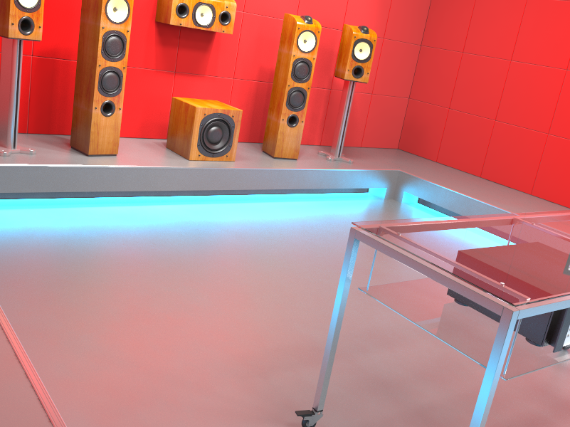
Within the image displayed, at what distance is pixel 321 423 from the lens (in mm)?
2038

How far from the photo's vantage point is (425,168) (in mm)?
5435

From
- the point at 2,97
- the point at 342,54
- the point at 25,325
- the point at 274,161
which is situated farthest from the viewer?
the point at 342,54

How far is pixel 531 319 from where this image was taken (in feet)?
5.62

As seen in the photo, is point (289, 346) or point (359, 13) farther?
point (359, 13)

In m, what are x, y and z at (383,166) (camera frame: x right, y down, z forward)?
(0.81, -0.38, 5.16)

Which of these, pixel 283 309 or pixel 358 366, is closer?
pixel 358 366

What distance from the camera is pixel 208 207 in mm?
4091

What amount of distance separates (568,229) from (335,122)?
3570mm

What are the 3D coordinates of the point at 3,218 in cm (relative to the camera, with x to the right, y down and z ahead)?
(-146, 3, 327)

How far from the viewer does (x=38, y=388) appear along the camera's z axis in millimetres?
1534

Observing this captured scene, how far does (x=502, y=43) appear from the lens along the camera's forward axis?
5238mm

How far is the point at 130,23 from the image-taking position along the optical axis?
3711 millimetres

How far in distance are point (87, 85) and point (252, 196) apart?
4.54 ft

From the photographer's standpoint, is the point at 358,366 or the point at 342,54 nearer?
the point at 358,366

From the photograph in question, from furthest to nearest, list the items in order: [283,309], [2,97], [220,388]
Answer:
[2,97], [283,309], [220,388]

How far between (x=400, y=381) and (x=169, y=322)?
923mm

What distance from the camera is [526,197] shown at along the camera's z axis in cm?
496

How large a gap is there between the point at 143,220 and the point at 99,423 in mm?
1878

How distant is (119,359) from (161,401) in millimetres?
281

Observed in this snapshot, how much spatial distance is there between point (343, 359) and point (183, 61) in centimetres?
285

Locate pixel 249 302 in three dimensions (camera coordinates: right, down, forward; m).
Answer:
(-0.16, 0.40, 2.81)

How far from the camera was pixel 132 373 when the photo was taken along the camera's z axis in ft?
6.96
